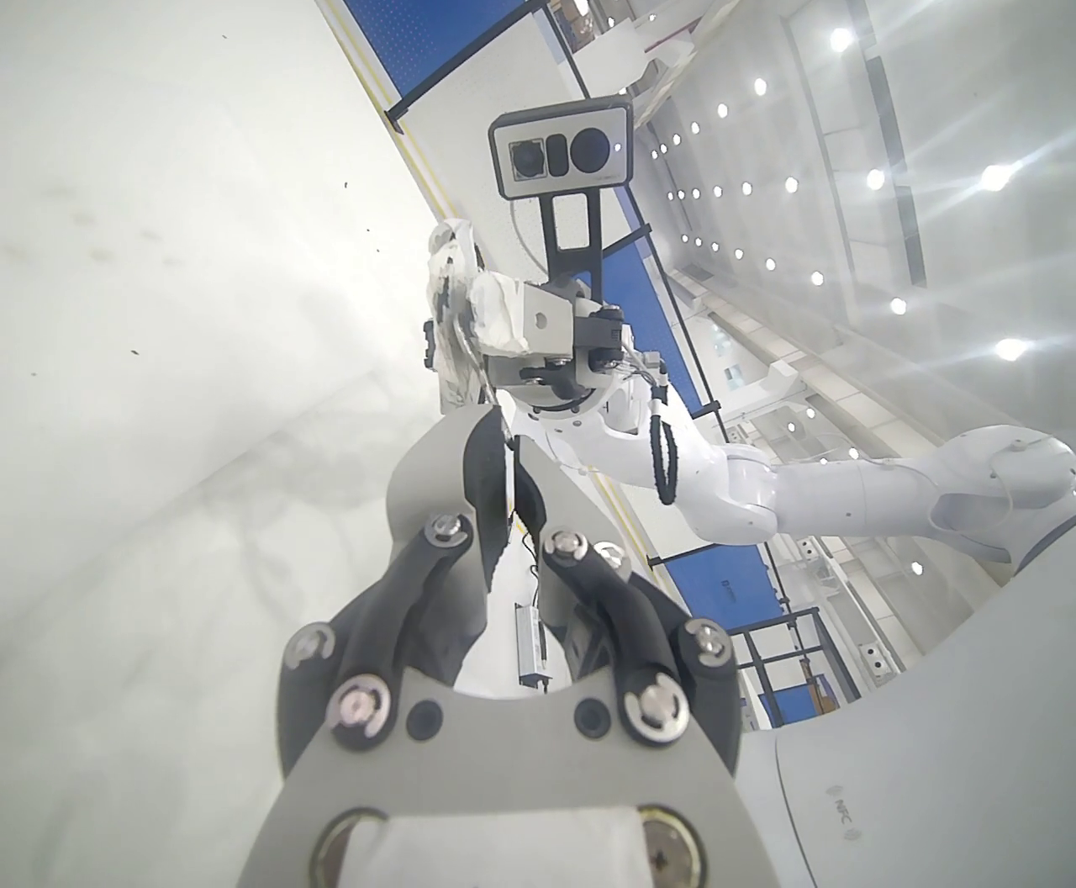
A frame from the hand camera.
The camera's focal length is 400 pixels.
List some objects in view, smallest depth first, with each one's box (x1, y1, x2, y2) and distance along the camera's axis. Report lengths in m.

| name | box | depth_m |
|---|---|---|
| black metal frame | [386, 0, 549, 135] | 2.004 |
| blue partition panel | [345, 0, 521, 95] | 2.133 |
| blue partition panel | [603, 240, 701, 411] | 2.707 |
| ceiling light | [830, 28, 854, 53] | 3.304 |
| blue partition panel | [666, 546, 783, 632] | 3.711 |
| blue partition panel | [760, 684, 819, 724] | 3.729 |

